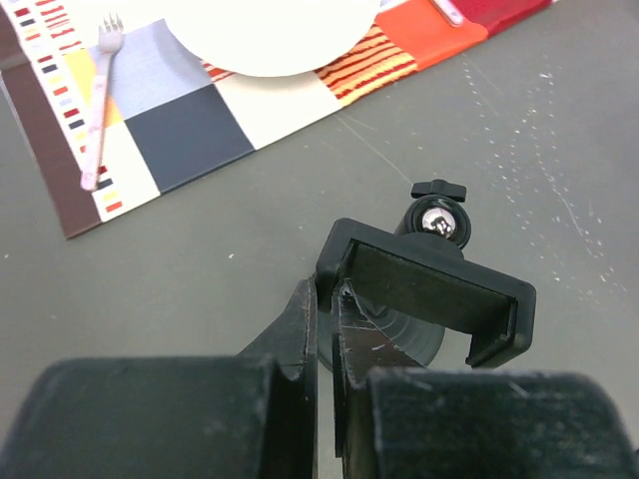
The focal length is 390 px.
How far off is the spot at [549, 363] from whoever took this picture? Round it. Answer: 31 cm
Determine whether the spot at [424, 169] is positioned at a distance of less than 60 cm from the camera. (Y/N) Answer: Y
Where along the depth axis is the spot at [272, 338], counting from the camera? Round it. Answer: 9 cm
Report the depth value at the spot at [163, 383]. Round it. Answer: 3 cm
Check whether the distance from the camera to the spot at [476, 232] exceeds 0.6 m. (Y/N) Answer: N
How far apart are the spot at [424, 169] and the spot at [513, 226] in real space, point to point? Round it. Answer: 9 cm
